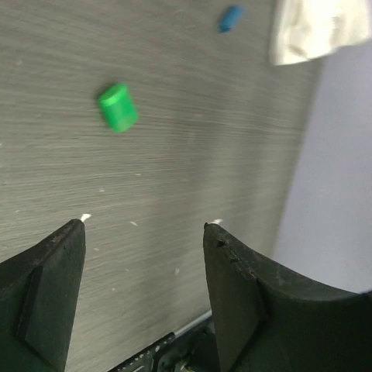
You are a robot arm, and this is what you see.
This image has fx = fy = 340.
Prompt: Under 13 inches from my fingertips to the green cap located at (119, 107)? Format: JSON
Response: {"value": true}

